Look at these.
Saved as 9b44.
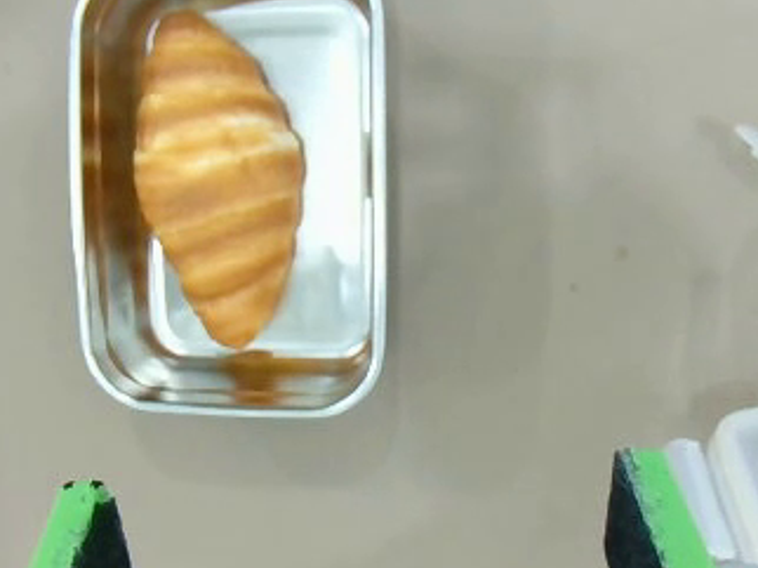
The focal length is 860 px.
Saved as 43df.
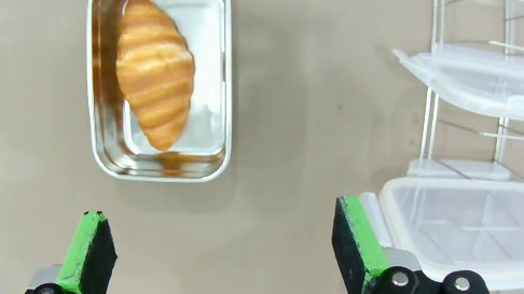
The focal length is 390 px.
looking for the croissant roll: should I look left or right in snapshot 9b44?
left
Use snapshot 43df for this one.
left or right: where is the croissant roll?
left
